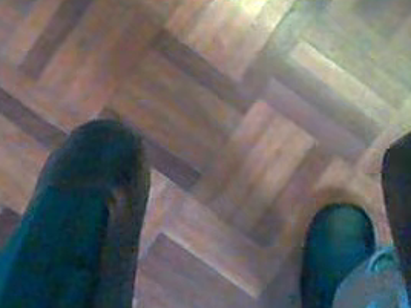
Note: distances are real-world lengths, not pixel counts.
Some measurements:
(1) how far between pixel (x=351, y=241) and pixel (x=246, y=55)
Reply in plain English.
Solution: Best guess: 21.6 cm.
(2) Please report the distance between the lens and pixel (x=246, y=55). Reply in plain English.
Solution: Approximately 64.2 cm.
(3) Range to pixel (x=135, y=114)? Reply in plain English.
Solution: I'd say 65.5 cm.
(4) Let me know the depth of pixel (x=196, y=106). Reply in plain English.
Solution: About 65.0 cm.
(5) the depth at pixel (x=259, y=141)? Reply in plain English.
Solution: It's about 64.7 cm away.
